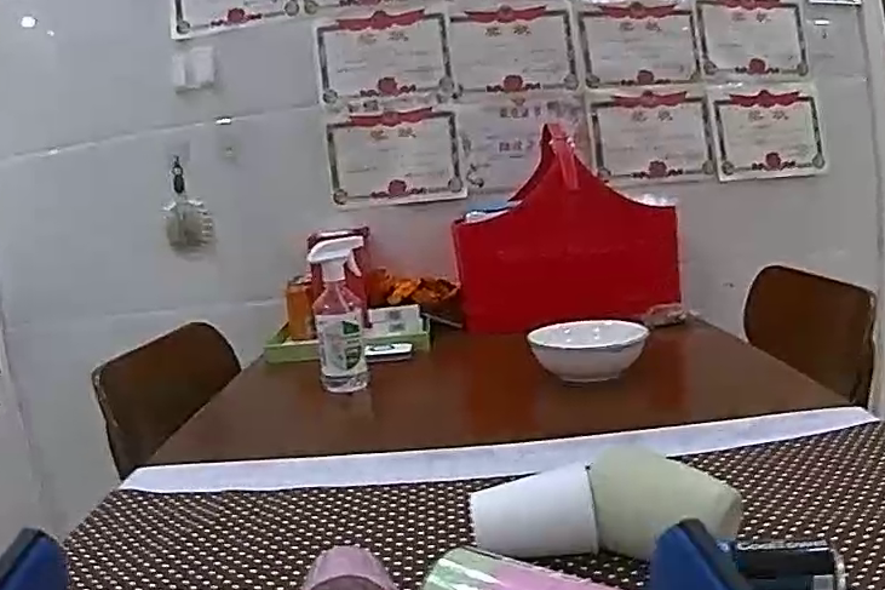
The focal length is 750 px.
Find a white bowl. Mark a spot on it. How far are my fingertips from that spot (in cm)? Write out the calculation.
Where the fingertips would meet: pixel (353, 521), depth ≈ 13.1 cm
White bowl: pixel (581, 349), depth ≈ 94.6 cm
Forward = object depth - fingertip depth = 94.6 - 13.1 = 81.5 cm
Right of the fingertips ≈ 29.7 cm
Down from the fingertips ≈ -0.6 cm
Total distance = sqrt(forward^2 + right^2 + down^2) = sqrt(81.5^2 + 29.7^2 + (-0.6)^2) = 86.7 cm
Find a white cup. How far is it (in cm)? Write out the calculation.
Location: (528, 519)
Edges: (472, 523), (594, 507)
Span in pixels = sqrt((594 - 472)^2 + (523 - 507)^2) = 123 px
True span ≈ 8.9 cm
Distance = focal length * true span / span in pixels = 750 * 8.9 / 123 = 54.3 cm
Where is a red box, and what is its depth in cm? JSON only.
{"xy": [575, 251], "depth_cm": 131.7}
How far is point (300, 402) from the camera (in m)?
1.054
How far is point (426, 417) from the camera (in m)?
0.918
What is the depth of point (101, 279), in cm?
164.0
